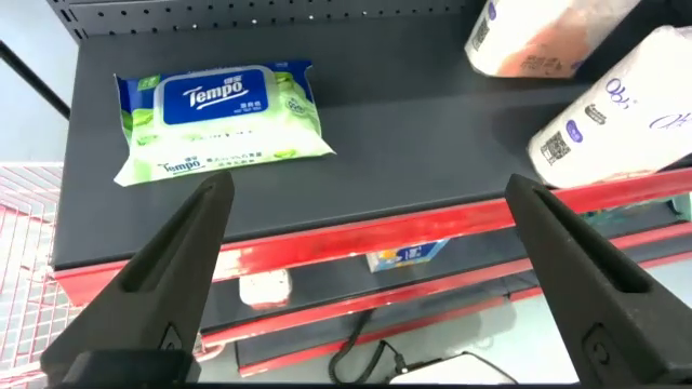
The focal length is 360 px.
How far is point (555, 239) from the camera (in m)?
0.09
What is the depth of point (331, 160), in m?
0.36
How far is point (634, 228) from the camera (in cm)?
81.9
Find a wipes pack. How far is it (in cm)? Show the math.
Location: (224, 118)
Edges: (123, 131), (312, 101)
Size in the image = sqrt((312 - 123)**2 + (131 - 101)**2) = 191 px
True size ~ 17.8 cm
Distance from the camera = focal length * true size / size in the image = 360 * 17.8 / 191 = 33.5 cm
